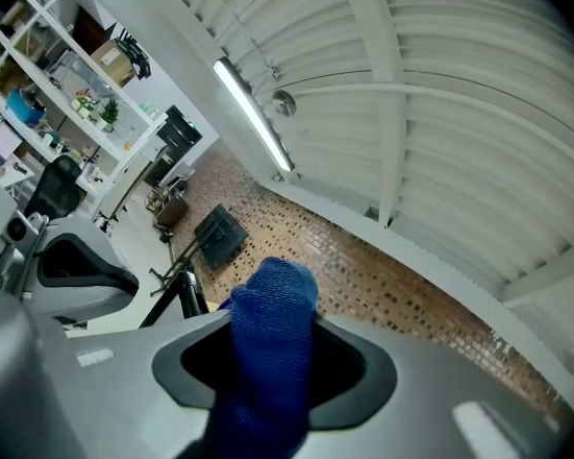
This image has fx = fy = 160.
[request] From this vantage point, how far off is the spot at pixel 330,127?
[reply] 1184 millimeters.
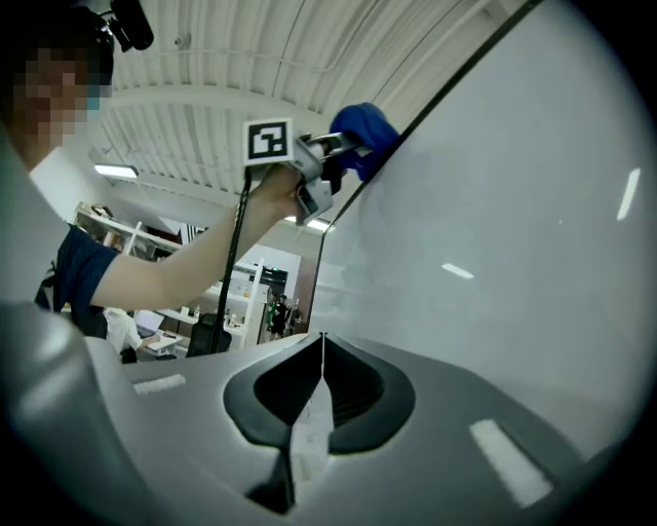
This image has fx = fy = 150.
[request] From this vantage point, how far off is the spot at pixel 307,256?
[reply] 3052 millimeters.
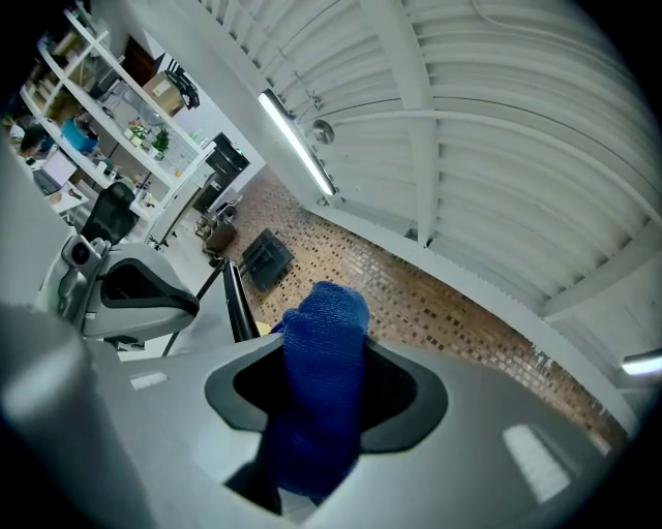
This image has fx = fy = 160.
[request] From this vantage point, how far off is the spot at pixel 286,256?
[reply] 2055 millimeters.
